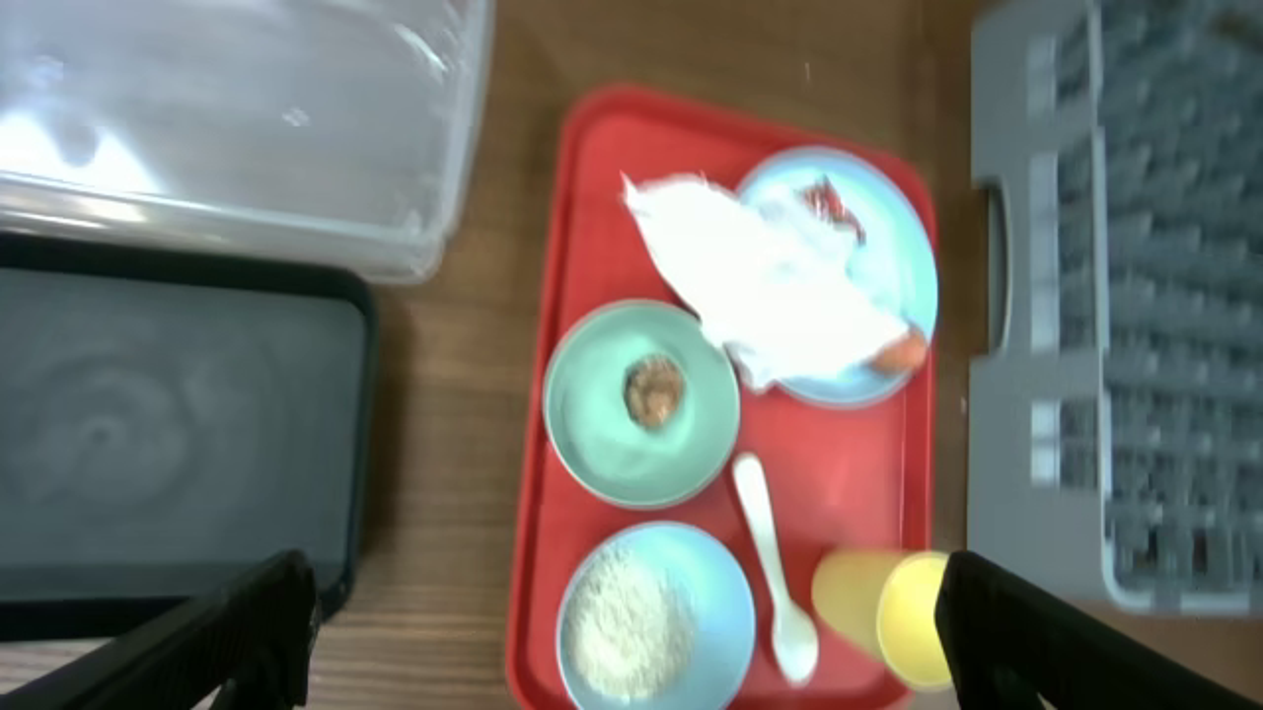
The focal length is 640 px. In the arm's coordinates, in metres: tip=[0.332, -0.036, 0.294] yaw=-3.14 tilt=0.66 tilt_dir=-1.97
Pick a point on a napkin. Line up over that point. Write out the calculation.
Napkin: at (752, 259)
Where the gripper would land: (479, 482)
Error right in the picture ≈ 0.148 m
Error up in the picture ≈ 0.135 m
Picture right, in the arm's axes = (cos(yaw), sin(yaw)) = (cos(-3.14), sin(-3.14)) = (-1.000, -0.002)
Picture up, in the arm's axes = (-sin(yaw), cos(yaw)) = (0.002, -1.000)
Move = error right × picture right + error up × picture up = 0.148 × (-1.000, -0.002) + 0.135 × (0.002, -1.000) = (-0.148, -0.135) m
Target = tip + move = (0.332, -0.036) + (-0.148, -0.135) = (0.184, -0.171) m
Distance to move = √((-0.148)² + (-0.135)²) = 0.200 m
Lined up before moving (within 0.02 m)? 0.200 ≥ 0.02, so no
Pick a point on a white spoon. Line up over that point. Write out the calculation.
White spoon: at (796, 641)
Where the gripper would land: (479, 482)
Error right in the picture ≈ 0.209 m
Error up in the picture ≈ -0.104 m
Picture right, in the arm's axes = (cos(yaw), sin(yaw)) = (cos(-3.14), sin(-3.14)) = (-1.000, -0.002)
Picture up, in the arm's axes = (-sin(yaw), cos(yaw)) = (0.002, -1.000)
Move = error right × picture right + error up × picture up = 0.209 × (-1.000, -0.002) + (-0.104) × (0.002, -1.000) = (-0.209, 0.104) m
Target = tip + move = (0.332, -0.036) + (-0.209, 0.104) = (0.123, 0.068) m
Distance to move = √((-0.209)² + 0.104²) = 0.233 m
Lined up before moving (within 0.02 m)? 0.233 ≥ 0.02, so no
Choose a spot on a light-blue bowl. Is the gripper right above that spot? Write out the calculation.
Light-blue bowl: at (668, 545)
Where the gripper would land: (479, 482)
Error right in the picture ≈ 0.111 m
Error up in the picture ≈ -0.036 m
Picture right, in the arm's axes = (cos(yaw), sin(yaw)) = (cos(-3.14), sin(-3.14)) = (-1.000, -0.002)
Picture up, in the arm's axes = (-sin(yaw), cos(yaw)) = (0.002, -1.000)
Move = error right × picture right + error up × picture up = 0.111 × (-1.000, -0.002) + (-0.036) × (0.002, -1.000) = (-0.111, 0.036) m
Target = tip + move = (0.332, -0.036) + (-0.111, 0.036) = (0.221, 0.000) m
Distance to move = √((-0.111)² + 0.036²) = 0.117 m
Lined up (within 0.02 m)? 0.117 ≥ 0.02, so no
